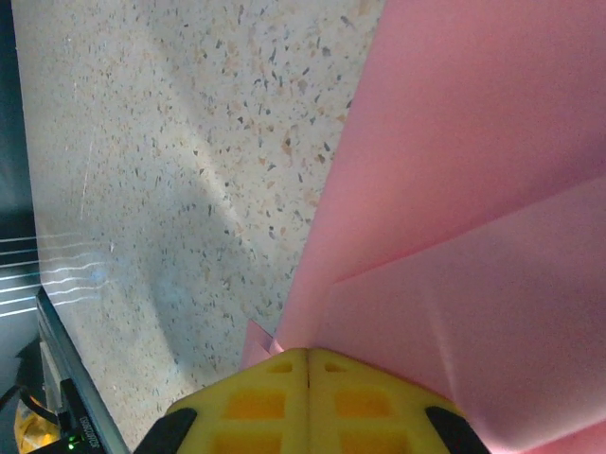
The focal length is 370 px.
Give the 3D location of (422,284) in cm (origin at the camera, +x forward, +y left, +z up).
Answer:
(7.1, -2.3, -1.0)

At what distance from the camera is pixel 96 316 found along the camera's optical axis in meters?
0.28

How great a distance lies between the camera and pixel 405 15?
67 mm

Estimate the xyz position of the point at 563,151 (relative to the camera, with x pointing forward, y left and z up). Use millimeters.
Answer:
(54, -38, 12)

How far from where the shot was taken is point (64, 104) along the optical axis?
0.28 meters

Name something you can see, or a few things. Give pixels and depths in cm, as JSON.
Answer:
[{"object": "pink plane", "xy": [474, 190], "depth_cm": 6.3}, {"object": "table", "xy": [171, 170], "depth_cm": 15.2}]

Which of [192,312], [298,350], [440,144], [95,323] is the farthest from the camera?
[95,323]

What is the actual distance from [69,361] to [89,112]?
11.75 inches

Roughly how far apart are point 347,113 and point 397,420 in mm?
61

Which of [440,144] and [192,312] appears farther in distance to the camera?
[192,312]

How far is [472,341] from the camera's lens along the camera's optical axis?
0.214 feet

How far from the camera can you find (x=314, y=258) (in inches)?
3.62

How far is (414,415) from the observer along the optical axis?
0.06m

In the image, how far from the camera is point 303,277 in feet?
0.31

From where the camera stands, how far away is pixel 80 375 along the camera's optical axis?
0.37 meters

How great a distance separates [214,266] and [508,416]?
3.91 inches

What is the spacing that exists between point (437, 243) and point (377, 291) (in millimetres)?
17

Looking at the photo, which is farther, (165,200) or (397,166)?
(165,200)
